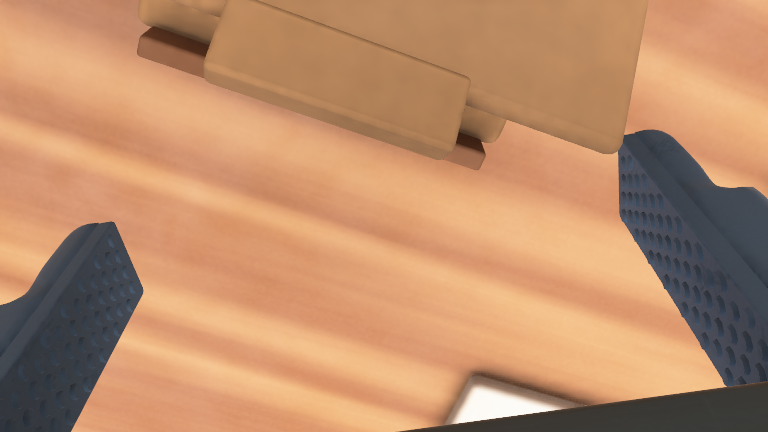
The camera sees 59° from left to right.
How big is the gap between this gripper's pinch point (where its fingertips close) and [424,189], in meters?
0.10

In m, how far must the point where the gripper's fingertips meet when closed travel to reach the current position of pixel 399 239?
0.11

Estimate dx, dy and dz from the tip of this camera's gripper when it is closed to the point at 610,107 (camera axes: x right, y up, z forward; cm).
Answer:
(3.8, 1.7, -4.9)

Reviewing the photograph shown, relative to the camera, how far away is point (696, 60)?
22.9cm

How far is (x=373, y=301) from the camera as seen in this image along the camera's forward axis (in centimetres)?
27.6

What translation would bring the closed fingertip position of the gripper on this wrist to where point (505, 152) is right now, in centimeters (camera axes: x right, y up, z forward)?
(4.7, 2.3, 9.2)

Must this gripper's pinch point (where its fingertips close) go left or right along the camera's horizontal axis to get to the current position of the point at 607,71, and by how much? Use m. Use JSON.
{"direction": "right", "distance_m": 0.038}

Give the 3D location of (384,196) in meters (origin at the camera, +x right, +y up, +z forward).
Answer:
(0.000, 0.007, 0.253)

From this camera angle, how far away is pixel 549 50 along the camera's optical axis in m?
0.10

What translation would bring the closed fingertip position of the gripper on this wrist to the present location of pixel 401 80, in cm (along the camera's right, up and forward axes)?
(0.6, 1.9, -5.7)

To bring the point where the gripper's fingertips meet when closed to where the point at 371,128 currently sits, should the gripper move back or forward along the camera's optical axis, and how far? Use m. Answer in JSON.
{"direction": "back", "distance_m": 0.058}

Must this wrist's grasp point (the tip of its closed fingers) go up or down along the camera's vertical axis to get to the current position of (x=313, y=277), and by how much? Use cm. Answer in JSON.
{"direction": "down", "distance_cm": 2.4}

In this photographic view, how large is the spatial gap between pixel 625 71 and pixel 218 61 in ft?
0.20

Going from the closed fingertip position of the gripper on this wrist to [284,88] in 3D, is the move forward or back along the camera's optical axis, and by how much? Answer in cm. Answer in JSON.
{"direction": "back", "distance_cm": 6.1}

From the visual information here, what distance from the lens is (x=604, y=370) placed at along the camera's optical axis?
0.964 ft

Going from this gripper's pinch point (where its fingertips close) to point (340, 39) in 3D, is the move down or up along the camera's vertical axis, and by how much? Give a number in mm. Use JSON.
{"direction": "up", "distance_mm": 25}

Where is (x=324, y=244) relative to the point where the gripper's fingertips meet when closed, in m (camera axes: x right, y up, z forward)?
(-0.019, -0.011, 0.110)

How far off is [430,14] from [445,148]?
20mm

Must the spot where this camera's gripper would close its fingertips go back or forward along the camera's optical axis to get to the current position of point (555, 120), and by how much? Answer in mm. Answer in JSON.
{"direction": "back", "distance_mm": 51}
